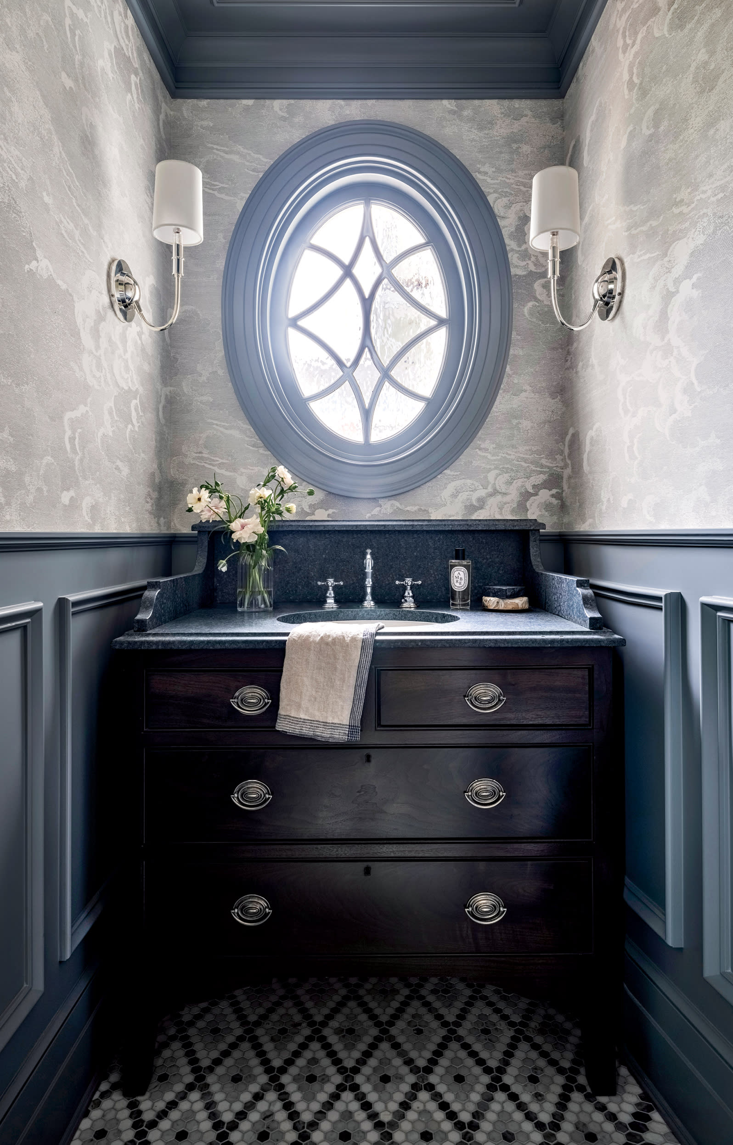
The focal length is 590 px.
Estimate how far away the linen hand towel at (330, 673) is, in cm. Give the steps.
Opposite edges: (341, 621), (317, 739)
Actual span ≈ 25.1 cm
Span in pixels = √((341 − 317)² + (739 − 621)²) = 120 px
Depth = focal length × actual span ÷ span in pixels = 590 × 25.1 ÷ 120 = 123.4 cm
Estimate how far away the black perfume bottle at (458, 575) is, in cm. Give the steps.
Opposite edges: (460, 547), (460, 609)
Actual span ≈ 18.3 cm
Span in pixels = 609 − 547 = 62 px
Depth = focal length × actual span ÷ span in pixels = 590 × 18.3 ÷ 62 = 174.1 cm
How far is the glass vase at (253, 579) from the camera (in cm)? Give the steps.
Opposite edges: (256, 547), (255, 611)
Actual span ≈ 18.5 cm
Span in pixels = √((256 − 255)² + (611 − 547)²) = 64 px
Depth = focal length × actual span ÷ span in pixels = 590 × 18.5 ÷ 64 = 170.5 cm
